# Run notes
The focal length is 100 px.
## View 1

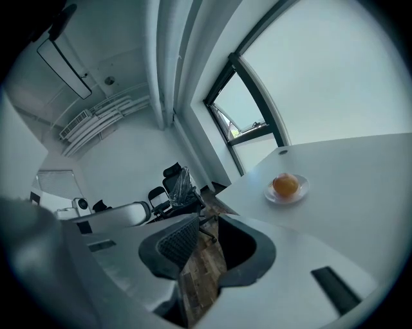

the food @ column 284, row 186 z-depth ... 24 cm
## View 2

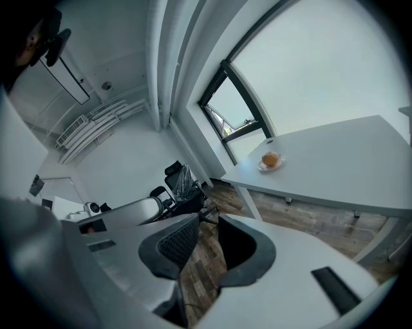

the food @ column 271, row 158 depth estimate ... 39 cm
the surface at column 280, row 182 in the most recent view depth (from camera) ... 31 cm
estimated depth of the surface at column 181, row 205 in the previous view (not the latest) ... 140 cm
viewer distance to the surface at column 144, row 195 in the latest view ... 213 cm
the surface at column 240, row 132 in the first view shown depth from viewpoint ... 173 cm
